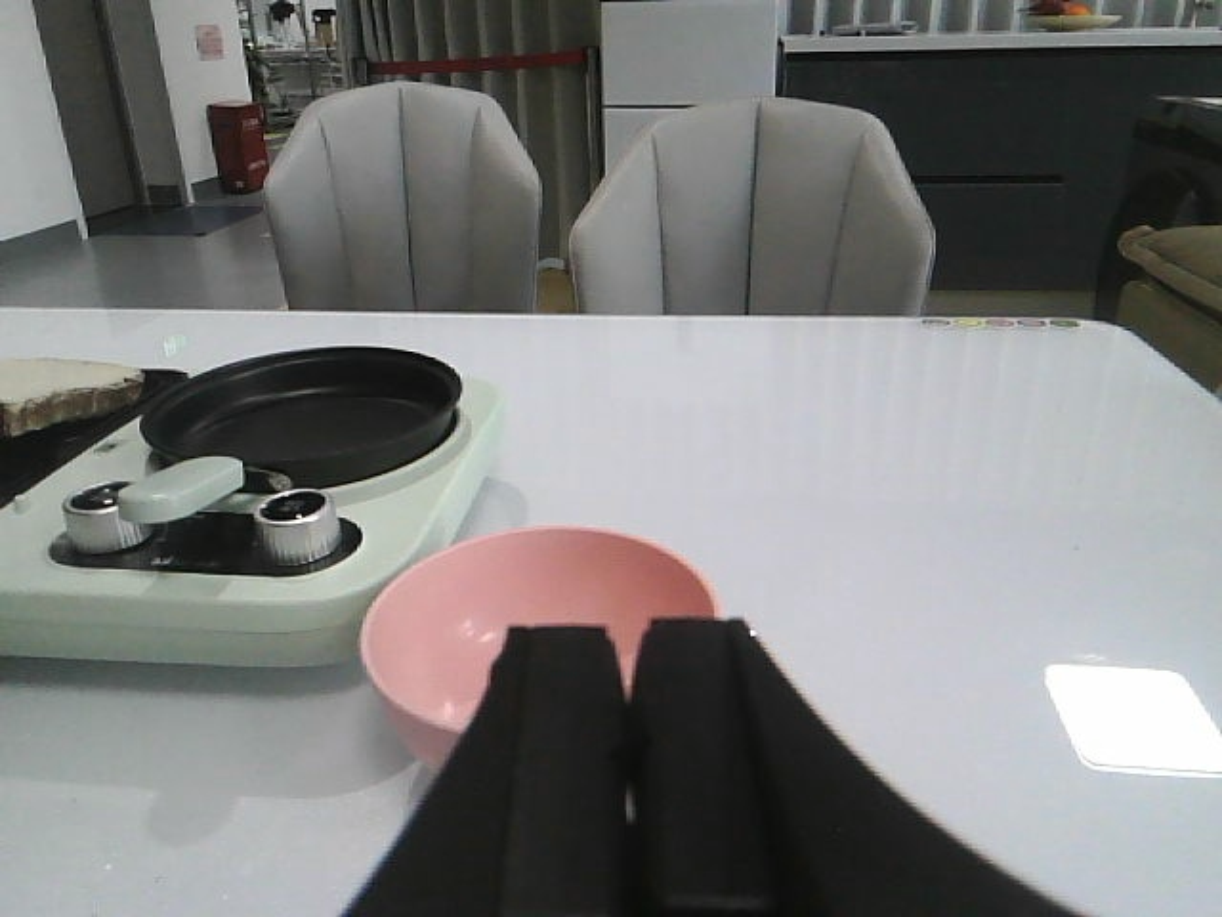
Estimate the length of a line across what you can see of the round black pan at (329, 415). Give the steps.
Actual size ≈ 16.4 cm
Edges: (144, 417), (455, 417)
Size in the image = 455 - 144 = 311 px
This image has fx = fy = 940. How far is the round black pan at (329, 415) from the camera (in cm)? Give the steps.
Distance = focal length × actual size / size in the image = 940 × 16.4 / 311 = 49.6 cm
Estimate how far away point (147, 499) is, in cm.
35.8
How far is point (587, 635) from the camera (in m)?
0.111
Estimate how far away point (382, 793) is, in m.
0.351
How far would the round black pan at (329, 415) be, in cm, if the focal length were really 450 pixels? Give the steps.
Distance = focal length × actual size / size in the image = 450 × 16.4 / 311 = 23.7 cm
